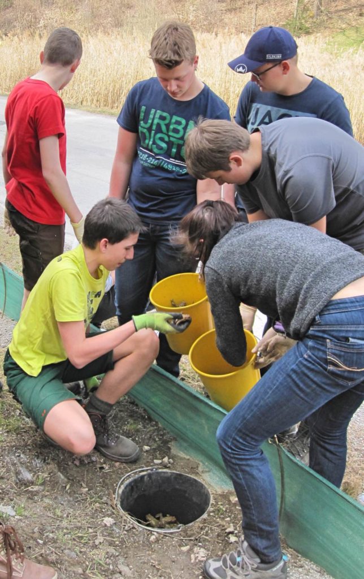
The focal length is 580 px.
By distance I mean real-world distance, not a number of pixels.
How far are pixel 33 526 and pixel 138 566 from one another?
44 cm

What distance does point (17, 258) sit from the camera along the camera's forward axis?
17.3 ft

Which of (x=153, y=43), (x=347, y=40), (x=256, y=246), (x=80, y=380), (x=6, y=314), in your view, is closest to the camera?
(x=256, y=246)

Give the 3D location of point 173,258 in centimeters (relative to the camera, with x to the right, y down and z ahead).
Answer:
(-4, -16, 299)

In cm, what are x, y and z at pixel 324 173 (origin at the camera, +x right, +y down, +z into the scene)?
(50, -41, 204)

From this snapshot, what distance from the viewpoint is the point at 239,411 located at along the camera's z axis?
191 cm

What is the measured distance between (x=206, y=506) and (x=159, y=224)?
1386 millimetres

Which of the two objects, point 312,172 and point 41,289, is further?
point 41,289

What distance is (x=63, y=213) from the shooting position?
3.35 m

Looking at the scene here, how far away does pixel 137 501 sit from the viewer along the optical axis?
9.14ft

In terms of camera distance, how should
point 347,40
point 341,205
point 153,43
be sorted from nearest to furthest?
1. point 341,205
2. point 153,43
3. point 347,40

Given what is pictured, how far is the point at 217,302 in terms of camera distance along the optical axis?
78.4 inches

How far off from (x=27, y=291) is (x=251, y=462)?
6.73 feet

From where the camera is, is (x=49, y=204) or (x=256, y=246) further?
(x=49, y=204)

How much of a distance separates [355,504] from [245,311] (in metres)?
1.39

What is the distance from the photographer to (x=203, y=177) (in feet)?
6.97

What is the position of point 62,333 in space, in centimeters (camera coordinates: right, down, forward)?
(-52, 19, 251)

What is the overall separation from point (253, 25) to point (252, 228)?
21.7 meters

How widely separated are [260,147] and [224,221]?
0.99 ft

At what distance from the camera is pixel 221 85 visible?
1128 cm

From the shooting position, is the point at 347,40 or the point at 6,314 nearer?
the point at 6,314

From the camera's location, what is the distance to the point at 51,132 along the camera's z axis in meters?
3.03

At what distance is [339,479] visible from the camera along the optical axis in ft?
7.62
